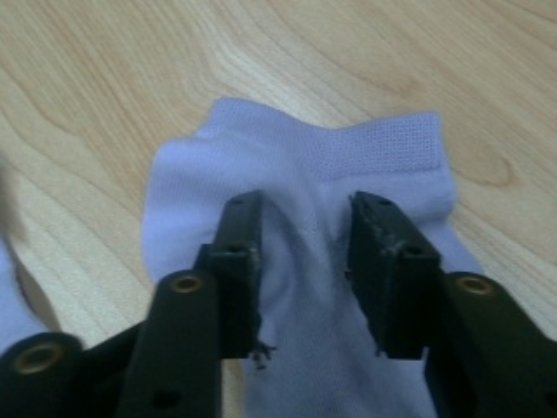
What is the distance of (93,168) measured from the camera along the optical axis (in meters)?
0.118

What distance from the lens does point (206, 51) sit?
0.425ft

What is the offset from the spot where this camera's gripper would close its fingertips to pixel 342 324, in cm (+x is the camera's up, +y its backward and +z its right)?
(-2.1, 2.2, 0.9)

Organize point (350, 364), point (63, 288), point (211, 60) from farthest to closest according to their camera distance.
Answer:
point (211, 60)
point (63, 288)
point (350, 364)

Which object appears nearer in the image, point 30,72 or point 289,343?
point 289,343

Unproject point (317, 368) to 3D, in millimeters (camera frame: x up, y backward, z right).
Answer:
(-37, -88, 9)

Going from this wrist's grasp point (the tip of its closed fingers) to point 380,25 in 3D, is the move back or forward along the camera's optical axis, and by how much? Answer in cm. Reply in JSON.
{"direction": "forward", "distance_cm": 2.1}

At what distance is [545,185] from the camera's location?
119mm

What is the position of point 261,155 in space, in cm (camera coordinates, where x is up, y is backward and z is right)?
(1.4, -9.9, -0.4)

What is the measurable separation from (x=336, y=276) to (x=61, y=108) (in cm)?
10.4

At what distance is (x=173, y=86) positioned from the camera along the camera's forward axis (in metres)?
0.126

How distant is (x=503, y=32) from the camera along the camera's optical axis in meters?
0.133

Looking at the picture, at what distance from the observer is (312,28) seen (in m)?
0.133

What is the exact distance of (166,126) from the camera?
122mm

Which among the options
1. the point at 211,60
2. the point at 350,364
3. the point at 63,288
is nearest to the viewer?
the point at 350,364

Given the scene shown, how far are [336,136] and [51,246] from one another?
90 millimetres

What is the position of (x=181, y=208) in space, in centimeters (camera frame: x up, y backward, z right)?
(0.0, -9.7, -2.5)

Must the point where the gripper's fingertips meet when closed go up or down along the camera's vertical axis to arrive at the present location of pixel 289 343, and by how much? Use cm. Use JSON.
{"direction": "down", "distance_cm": 2.5}

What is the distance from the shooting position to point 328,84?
0.127 meters

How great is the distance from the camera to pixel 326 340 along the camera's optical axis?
0.294 feet

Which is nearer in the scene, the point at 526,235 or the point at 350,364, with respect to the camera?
the point at 350,364

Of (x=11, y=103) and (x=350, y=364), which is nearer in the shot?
(x=350, y=364)

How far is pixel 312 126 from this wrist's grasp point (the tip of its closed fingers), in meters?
0.033

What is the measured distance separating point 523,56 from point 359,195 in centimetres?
8.9

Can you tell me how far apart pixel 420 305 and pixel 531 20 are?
0.402ft

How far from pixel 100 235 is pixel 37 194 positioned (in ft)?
0.083
